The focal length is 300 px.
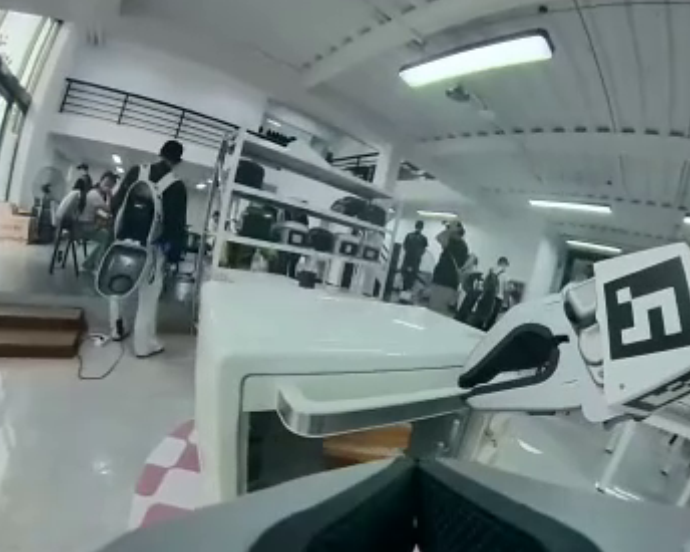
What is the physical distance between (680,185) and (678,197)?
39.2 centimetres

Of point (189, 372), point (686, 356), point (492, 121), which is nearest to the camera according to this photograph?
point (686, 356)

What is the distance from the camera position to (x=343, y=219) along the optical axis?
3235 millimetres

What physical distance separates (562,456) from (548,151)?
129.79 inches

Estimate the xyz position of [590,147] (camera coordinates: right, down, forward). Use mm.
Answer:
(2580, -1489, 2508)

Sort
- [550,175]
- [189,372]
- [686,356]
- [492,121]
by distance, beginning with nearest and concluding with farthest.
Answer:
[686,356]
[189,372]
[492,121]
[550,175]

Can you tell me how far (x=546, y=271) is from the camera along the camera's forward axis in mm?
4107

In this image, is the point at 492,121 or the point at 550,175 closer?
the point at 492,121

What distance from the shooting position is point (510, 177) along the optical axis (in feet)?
13.38

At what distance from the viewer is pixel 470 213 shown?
4.66 m

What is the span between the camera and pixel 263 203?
2.83 m

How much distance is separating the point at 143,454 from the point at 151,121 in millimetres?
4893

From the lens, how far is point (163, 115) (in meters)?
4.33

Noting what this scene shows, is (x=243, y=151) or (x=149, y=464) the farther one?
(x=243, y=151)

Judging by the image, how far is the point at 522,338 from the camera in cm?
21.7

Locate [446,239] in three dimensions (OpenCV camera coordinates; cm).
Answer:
(113.0, -42.5, 327.8)

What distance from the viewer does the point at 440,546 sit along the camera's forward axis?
7.1 cm

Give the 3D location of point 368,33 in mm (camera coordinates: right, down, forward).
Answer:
(107, -2025, 2190)

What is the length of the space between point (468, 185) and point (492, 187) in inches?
16.57

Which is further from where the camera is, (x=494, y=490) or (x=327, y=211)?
(x=327, y=211)

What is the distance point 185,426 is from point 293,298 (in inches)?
12.53

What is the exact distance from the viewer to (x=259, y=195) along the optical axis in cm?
260.2

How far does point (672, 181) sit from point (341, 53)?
3.92 metres
